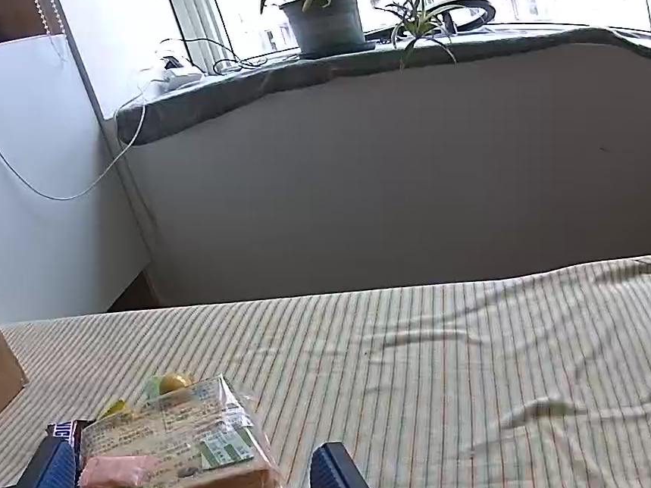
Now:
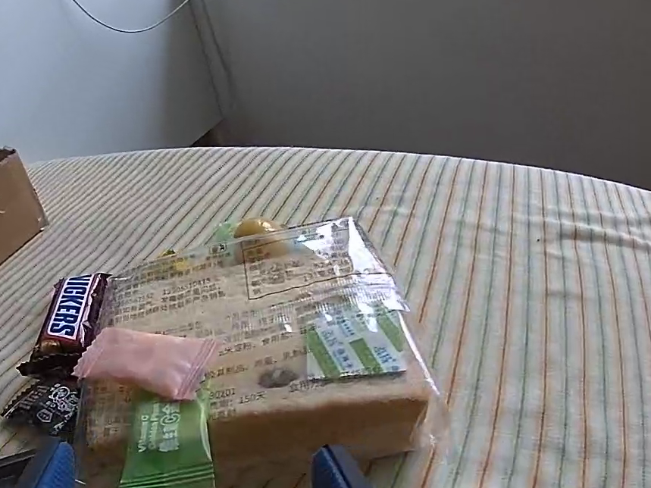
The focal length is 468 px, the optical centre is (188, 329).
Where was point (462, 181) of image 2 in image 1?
[317, 317]
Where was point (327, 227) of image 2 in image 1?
[207, 383]
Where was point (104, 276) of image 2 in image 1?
[79, 422]
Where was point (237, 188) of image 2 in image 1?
[160, 347]
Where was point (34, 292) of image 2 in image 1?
[30, 435]
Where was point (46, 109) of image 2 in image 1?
[6, 276]
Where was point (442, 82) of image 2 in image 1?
[330, 204]
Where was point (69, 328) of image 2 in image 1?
hidden
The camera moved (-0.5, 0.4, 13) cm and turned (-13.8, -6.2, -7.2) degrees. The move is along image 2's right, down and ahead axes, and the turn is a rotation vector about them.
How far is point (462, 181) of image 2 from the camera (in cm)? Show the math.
Same point in image 1: (317, 317)
Lens distortion: too large to triangulate
Estimated depth ≈ 23.4 cm
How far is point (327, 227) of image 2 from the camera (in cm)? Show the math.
Same point in image 1: (207, 383)
Lens distortion: small
Without the rotation = (207, 383) rotated by (13.8, 6.2, 7.2) degrees = (258, 275)
Shift in x = 258 - 327 = -69 px
Pixels from centre = 258 - 188 = 70 px
Depth = (focal length × move right - pixels from centre × move ahead) / shift = (468 × (-0.5) - 70 × 13) / (-69) = (-234 - 910) / (-69) = -1144 / (-69) = 16.6 cm
